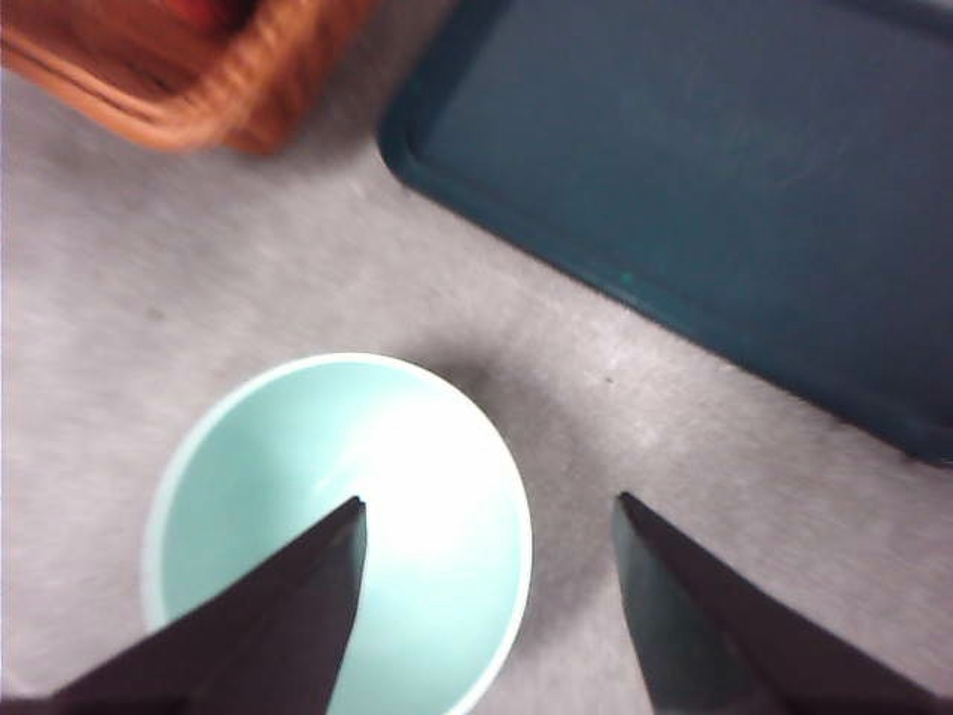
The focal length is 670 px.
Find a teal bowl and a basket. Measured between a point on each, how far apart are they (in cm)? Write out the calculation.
Teal bowl: pixel (322, 431), depth ≈ 24.7 cm
Basket: pixel (256, 73), depth ≈ 24.3 cm
Gap across the image ≈ 13.1 cm
Depth gap = 24.7 - 24.3 = 0.4 cm
Straight-line distance = √(gap across the image² + depth gap²) = √(13.1² + 0.4²) = 13.1 cm
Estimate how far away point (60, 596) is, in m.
0.271
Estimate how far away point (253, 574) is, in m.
0.092
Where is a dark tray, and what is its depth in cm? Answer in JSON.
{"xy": [730, 163], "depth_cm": 26.0}
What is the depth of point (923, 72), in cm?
25.4
